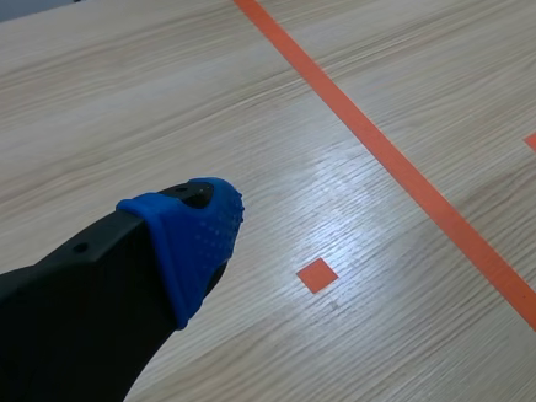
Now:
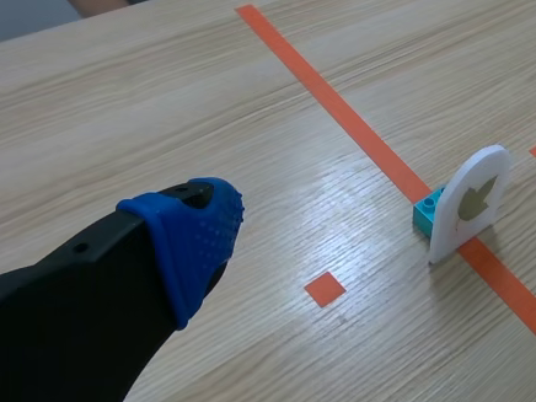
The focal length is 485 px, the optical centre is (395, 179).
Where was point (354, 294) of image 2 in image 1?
[346, 280]
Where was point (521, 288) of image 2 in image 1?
[514, 276]
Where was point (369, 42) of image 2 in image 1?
[364, 29]
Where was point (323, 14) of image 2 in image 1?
[319, 0]
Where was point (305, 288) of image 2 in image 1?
[297, 274]
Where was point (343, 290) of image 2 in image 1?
[335, 277]
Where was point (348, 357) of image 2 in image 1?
[340, 342]
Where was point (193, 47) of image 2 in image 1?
[187, 32]
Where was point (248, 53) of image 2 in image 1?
[243, 39]
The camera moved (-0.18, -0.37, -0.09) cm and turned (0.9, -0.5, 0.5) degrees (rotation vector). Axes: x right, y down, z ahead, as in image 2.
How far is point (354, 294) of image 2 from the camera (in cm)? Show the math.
Match in image 1: (346, 280)
Lens distortion: small
With the camera's turn undone = (346, 280) rotated by (-0.9, 0.5, -0.5) degrees = (351, 288)
Shift in y = 288 - 294 = -6 px, too small to triangulate
Estimated depth ≈ 31.6 cm
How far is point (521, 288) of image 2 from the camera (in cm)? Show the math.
Match in image 1: (514, 276)
Lens distortion: small
With the camera's turn undone = (514, 276) rotated by (-0.9, 0.5, -0.5) degrees = (520, 283)
Shift in y = 283 - 288 = -5 px, too small to triangulate
Estimated depth ≈ 32.8 cm
